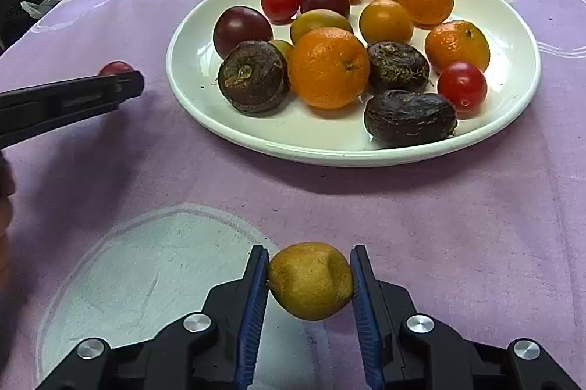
Input: Seen from the wrist camera, is moving the small red tomato at (461, 83) toward the yellow fruit at (309, 274) a move to the right or to the left?
Output: Left.
Input: Imagine the robot picked up the yellow fruit at (309, 274) and placed it at the white plate at (293, 133). Would it have moved the object closer to the camera or farther from the camera?
Output: Farther.
Input: Quick one: is the small red tomato at (461, 83) closer to the lens than the yellow fruit at (309, 274), or farther?
Output: Farther.
Input: The white plate at (293, 133) is fixed in place; which horizontal direction should the small red tomato at (461, 83) be shifted to reach it?
Output: Left.
Input: With the yellow fruit at (309, 274) as the fixed target, is the white plate at (293, 133) moved down or up in the image?
Output: Down.
Input: In this gripper camera view, is the yellow fruit at (309, 274) too wide to fit between fingers that open to 0.4 inches?
Output: Yep.
Input: In this photo, which way must the small red tomato at (461, 83) travel vertically to reach the yellow fruit at (309, 274): up or down?
Output: Down.
